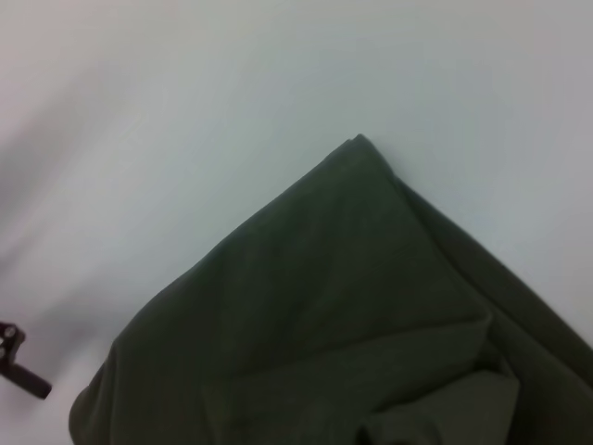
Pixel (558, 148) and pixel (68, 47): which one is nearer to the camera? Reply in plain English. Looking at pixel (558, 148) and pixel (68, 47), the camera sits closer to pixel (558, 148).
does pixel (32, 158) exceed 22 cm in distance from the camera Yes.
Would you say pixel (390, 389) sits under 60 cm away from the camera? Yes.
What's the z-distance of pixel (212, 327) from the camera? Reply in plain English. Along the camera's viewing axis, pixel (212, 327) is 30.5 cm out.
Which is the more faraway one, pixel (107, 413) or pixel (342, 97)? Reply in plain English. Of the pair pixel (107, 413) and pixel (342, 97), the one farther out is pixel (342, 97).
